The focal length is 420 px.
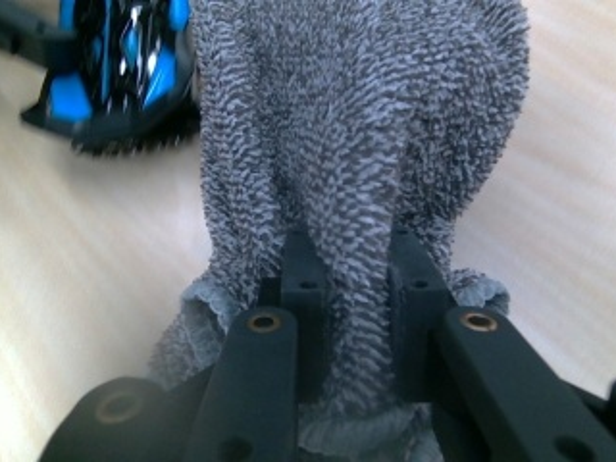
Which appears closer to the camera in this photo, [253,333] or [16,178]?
[253,333]

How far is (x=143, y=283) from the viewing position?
0.163m

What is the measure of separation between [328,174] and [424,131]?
0.072 ft

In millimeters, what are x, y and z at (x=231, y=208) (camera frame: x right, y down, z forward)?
(-17, -5, 96)

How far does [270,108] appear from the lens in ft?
0.317

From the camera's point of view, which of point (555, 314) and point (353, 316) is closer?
point (353, 316)

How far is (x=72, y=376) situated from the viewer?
0.503ft

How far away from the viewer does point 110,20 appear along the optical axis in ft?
0.574

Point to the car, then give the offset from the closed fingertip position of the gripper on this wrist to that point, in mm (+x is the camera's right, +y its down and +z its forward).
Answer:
(120, 58), offset (-86, -79, 58)

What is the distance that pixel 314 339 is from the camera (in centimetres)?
7.3

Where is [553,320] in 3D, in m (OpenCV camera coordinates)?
(0.086, 0.031, 0.145)

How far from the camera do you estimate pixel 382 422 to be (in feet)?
0.272

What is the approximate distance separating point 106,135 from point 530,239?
0.164 metres

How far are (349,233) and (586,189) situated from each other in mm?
130

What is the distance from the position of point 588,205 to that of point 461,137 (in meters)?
0.103

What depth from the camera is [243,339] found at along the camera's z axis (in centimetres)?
6.5

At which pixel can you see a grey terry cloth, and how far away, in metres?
[357, 124], 0.083 metres

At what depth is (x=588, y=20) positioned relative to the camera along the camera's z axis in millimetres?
191

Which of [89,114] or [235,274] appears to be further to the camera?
[89,114]
